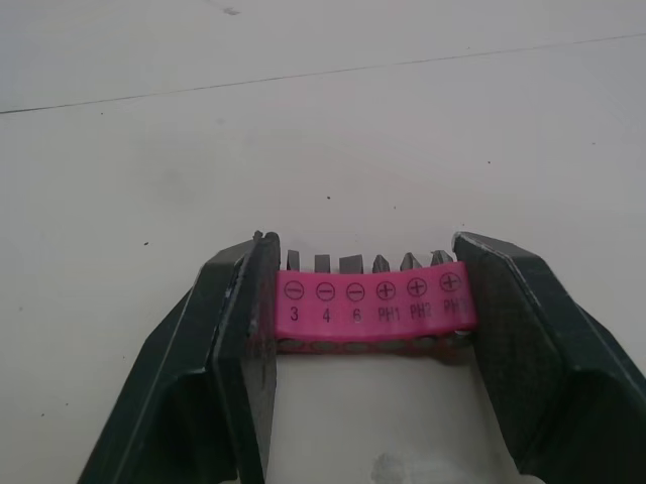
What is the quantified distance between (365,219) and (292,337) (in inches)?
1.77

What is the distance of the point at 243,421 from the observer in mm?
61

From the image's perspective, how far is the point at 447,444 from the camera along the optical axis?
8.4 centimetres

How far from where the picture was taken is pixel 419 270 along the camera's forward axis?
9.1 cm

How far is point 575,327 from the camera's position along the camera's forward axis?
60mm

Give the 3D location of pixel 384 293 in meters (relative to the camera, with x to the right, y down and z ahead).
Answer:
(0.014, 0.011, 0.090)

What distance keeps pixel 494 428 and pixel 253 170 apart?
0.333 ft

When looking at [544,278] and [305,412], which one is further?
[305,412]

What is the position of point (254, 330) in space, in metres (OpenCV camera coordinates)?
(-0.011, 0.014, 0.066)

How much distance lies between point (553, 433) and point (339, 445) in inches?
1.67

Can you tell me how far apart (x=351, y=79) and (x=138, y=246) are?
117 mm

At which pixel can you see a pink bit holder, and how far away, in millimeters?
[373,308], 89 millimeters

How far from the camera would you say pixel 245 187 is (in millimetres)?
129

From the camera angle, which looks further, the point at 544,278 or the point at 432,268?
the point at 432,268

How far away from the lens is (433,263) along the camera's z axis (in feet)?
0.330

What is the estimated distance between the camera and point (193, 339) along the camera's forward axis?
6.0 centimetres

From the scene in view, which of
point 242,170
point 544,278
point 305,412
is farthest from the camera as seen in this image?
point 242,170

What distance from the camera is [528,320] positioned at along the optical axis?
0.064 m
